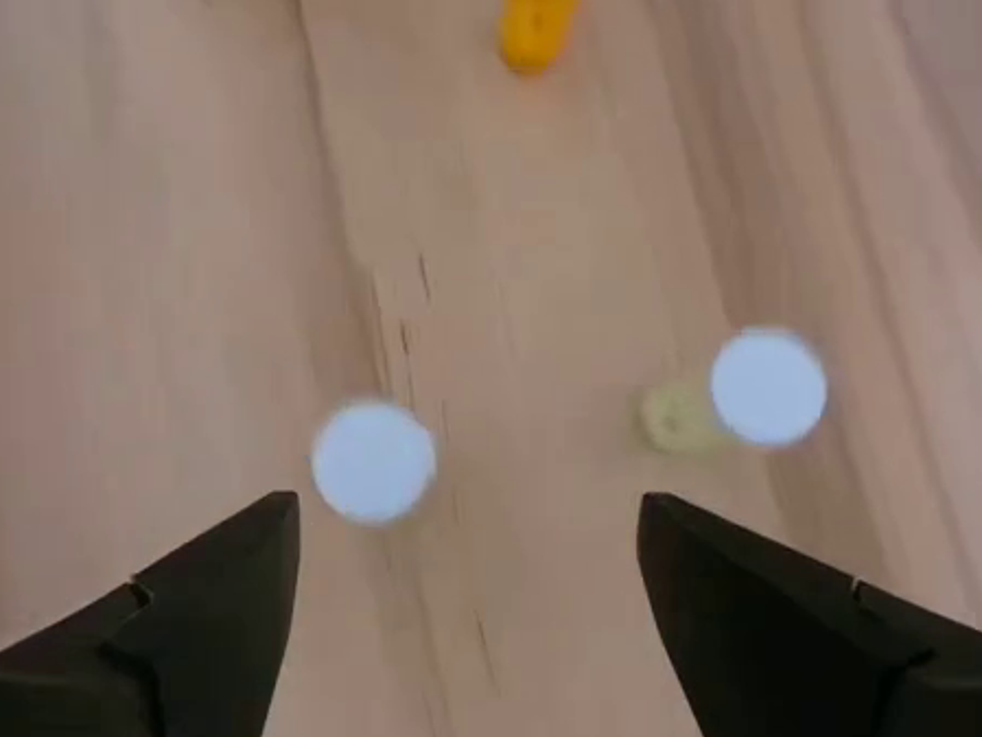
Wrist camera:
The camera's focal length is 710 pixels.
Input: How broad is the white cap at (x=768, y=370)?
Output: 0.025 m
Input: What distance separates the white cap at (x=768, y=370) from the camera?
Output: 0.156 m
